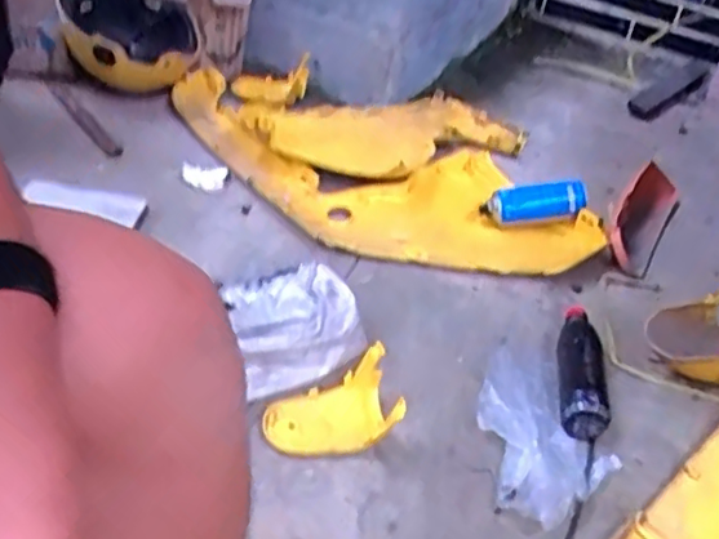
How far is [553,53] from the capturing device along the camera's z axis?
5.959 ft

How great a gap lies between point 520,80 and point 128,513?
156.0 centimetres

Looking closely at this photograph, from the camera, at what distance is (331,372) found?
40.25 inches

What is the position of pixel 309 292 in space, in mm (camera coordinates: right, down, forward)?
(-69, 31, 1070)

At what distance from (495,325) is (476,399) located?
171 mm

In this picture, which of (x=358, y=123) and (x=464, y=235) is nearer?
(x=464, y=235)

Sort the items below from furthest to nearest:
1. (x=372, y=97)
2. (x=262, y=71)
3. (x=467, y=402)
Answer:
1. (x=262, y=71)
2. (x=372, y=97)
3. (x=467, y=402)

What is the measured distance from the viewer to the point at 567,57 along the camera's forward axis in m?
1.796

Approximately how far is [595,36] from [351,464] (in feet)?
4.465

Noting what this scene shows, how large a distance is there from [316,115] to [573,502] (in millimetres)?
911

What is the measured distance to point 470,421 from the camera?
3.358ft

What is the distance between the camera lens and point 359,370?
990 millimetres

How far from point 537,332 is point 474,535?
373 millimetres

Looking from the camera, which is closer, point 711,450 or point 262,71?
point 711,450

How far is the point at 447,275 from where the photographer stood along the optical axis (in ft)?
4.075

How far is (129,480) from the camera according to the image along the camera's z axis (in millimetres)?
347

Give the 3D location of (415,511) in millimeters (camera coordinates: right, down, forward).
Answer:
(65, 284, 912)

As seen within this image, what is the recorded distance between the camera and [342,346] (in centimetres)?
103.1

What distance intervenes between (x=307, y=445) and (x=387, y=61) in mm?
790

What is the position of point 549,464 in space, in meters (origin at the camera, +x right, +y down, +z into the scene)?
(0.237, 0.244, 0.965)

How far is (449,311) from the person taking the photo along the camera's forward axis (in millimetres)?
1196

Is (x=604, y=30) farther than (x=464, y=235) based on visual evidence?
Yes

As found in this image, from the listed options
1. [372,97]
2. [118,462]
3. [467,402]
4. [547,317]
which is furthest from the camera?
[372,97]
